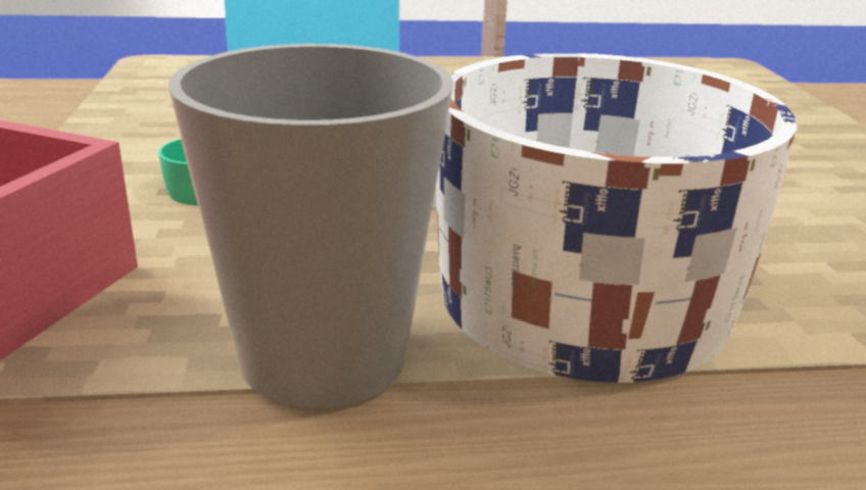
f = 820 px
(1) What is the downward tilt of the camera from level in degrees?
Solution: 27
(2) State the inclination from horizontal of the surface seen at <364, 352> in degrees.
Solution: 83
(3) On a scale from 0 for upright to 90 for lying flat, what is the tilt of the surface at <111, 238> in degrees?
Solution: 0
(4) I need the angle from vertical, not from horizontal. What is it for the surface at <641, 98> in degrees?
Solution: 1
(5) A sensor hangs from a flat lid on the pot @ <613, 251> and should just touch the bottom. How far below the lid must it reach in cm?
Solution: 7.2
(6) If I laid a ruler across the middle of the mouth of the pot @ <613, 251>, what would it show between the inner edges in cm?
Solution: 10.4
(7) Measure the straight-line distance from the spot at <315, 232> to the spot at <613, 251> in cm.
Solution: 8.4
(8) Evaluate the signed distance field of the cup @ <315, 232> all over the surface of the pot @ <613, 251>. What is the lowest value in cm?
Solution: 0.8
